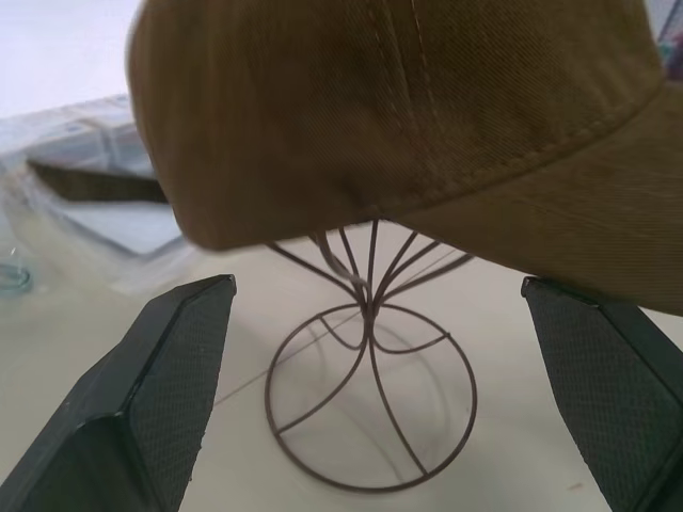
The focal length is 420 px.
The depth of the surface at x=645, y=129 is 8.4 cm.
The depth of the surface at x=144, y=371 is 6.1 cm.
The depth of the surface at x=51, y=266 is 38.3 cm.
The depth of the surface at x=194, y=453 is 7.6 cm.
